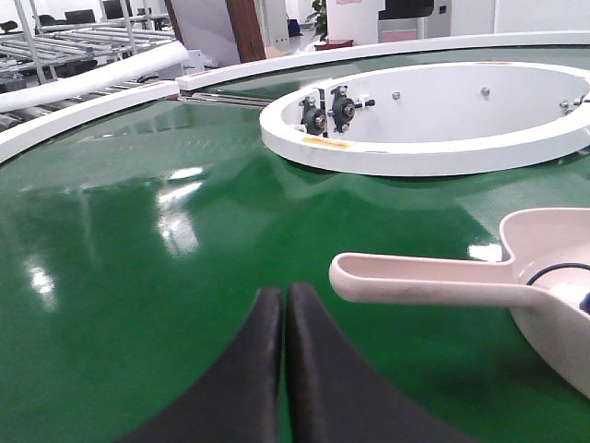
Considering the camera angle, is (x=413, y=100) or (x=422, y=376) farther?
(x=413, y=100)

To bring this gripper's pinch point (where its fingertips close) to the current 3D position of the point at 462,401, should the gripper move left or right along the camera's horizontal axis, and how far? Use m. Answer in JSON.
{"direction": "right", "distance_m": 0.107}

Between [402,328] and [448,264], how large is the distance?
8.6 centimetres

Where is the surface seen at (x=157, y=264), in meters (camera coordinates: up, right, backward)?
(-0.063, -0.129, -0.465)

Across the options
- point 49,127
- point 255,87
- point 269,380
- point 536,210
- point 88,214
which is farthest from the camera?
point 255,87

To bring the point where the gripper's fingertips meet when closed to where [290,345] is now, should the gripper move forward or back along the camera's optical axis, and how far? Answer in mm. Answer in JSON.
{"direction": "back", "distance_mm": 20}

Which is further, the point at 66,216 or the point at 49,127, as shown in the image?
the point at 49,127

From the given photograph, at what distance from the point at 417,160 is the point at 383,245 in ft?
0.54

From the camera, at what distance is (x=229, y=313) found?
0.38 metres

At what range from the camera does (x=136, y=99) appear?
1.23 meters

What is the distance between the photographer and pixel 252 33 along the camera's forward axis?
1.91 metres

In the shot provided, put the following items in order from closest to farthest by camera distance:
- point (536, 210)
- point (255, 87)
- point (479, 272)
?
point (479, 272) < point (536, 210) < point (255, 87)

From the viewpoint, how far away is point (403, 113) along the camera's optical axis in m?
1.10

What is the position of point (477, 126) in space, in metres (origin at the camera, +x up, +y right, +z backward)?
(0.175, 0.447, -1.047)

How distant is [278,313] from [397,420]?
0.04m

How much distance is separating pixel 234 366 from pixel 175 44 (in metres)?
1.84

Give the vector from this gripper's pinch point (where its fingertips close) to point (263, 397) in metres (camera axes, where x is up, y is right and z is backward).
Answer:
(0.000, -0.003, 0.049)

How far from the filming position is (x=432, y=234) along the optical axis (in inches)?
17.81

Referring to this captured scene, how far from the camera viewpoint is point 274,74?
1.48 m

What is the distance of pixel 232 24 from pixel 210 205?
4.845 ft

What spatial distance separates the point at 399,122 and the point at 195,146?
1.734ft

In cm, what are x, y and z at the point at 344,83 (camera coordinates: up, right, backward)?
(27.5, 14.0, -104.3)

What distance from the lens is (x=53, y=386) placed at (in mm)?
327

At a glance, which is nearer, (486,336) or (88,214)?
(486,336)

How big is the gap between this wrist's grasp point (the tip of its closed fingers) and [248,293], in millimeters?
285

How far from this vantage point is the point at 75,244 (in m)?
0.53

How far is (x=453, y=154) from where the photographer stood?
0.55 meters
